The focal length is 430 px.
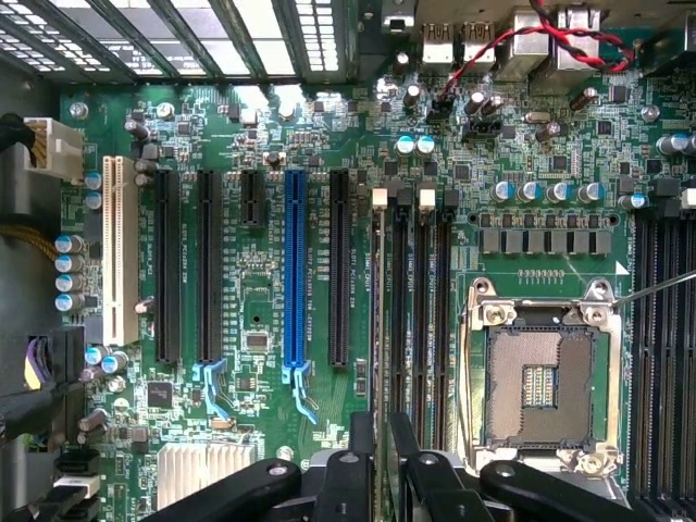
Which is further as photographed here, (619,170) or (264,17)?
(619,170)

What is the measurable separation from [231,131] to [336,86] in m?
0.055

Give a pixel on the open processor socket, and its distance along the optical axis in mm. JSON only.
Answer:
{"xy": [542, 381], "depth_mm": 203}

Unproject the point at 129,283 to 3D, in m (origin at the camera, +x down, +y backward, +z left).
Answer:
(0.008, -0.198, 0.101)

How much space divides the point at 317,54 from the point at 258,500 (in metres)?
0.161

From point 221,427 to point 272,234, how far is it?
97 millimetres

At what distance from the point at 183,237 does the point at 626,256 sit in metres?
0.212

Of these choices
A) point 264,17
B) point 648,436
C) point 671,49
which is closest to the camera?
point 264,17

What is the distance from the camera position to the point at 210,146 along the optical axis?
0.205 m

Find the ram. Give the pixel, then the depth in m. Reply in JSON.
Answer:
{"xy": [377, 314], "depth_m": 0.187}

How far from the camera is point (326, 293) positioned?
206 mm

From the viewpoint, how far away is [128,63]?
0.614ft

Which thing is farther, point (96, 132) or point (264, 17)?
point (96, 132)

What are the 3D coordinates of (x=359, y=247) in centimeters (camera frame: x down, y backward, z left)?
(-0.9, -20.5, -0.6)

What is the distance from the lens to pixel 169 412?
0.208 meters

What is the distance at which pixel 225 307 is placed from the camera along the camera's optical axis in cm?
20.7

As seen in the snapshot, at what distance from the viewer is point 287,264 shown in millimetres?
199

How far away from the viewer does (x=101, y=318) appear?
20.3 centimetres

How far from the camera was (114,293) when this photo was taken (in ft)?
0.633
